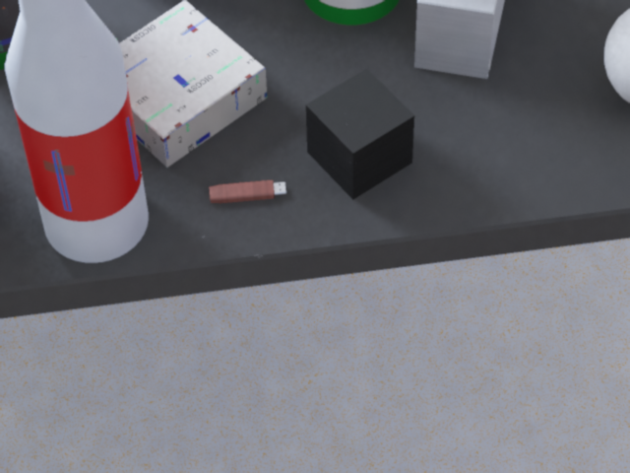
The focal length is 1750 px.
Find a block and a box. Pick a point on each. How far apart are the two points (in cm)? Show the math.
Block: pixel (359, 133), depth ≈ 98.3 cm
Box: pixel (187, 82), depth ≈ 102.7 cm
Gap in the image plane ≈ 10.5 cm
Depth gap = 102.7 − 98.3 = 4.4 cm
Total distance = √(gap in the image plane² + depth gap²) = √(10.5² + 4.4²) = 11.4 cm
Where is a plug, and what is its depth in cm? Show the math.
Pixel: (246, 191)
Edge pixels: (209, 195), (285, 188)
Size in pixels = √((285 − 209)² + (195 − 188)²) = 76 px
True size ≈ 4.4 cm
Depth = focal length × true size ÷ size in pixels = 1750 × 4.4 ÷ 76 = 101.3 cm
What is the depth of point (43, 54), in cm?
85.9
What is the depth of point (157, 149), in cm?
102.0
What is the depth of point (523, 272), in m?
1.939
